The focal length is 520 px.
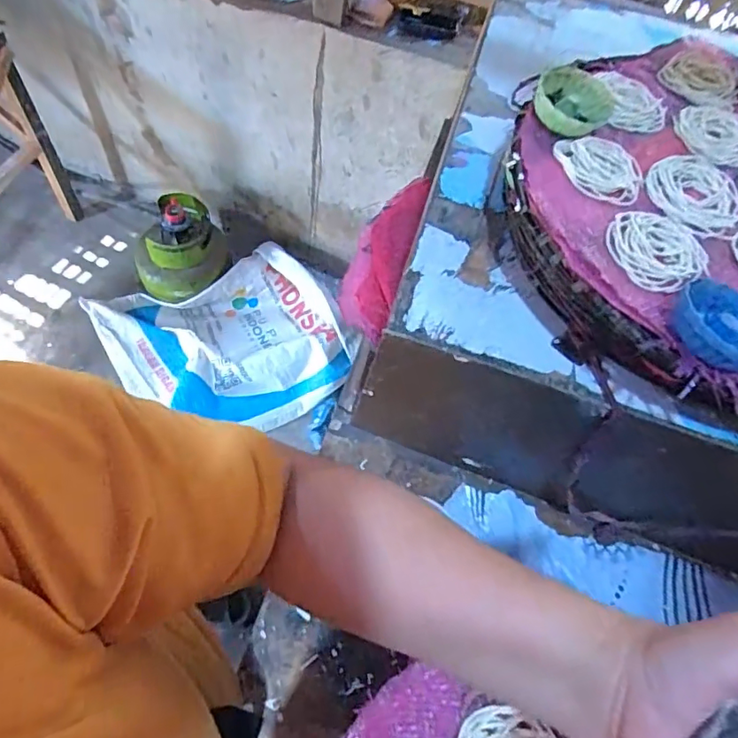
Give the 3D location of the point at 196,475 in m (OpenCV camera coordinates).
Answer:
(-0.080, 0.046, 0.237)

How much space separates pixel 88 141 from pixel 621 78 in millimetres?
1525

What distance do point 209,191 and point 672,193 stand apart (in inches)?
51.36

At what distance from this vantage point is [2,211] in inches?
60.86

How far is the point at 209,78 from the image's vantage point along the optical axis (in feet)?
3.562

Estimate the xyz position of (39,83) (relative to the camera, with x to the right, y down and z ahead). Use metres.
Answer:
(-0.935, -0.806, 1.274)

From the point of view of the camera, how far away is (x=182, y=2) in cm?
92.9

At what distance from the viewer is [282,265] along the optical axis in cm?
144.4

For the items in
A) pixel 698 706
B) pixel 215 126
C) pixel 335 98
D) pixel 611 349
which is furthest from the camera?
pixel 215 126

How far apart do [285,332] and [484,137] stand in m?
1.013

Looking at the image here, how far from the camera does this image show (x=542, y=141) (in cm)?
40.1

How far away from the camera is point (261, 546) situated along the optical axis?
272mm

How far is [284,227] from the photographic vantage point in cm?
151.9

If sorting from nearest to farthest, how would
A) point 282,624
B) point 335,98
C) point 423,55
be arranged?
point 282,624 → point 423,55 → point 335,98

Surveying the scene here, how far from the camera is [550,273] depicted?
0.416m

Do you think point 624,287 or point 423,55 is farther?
point 423,55

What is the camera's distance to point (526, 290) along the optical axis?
1.453 ft

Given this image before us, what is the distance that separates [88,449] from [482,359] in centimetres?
28.9

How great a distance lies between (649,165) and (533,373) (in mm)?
189

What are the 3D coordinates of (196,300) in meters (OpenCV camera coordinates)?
(-0.493, -0.199, 1.398)

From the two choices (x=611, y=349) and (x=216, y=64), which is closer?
(x=611, y=349)

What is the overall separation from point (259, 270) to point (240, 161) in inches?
11.93

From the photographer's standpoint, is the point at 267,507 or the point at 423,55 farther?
the point at 423,55
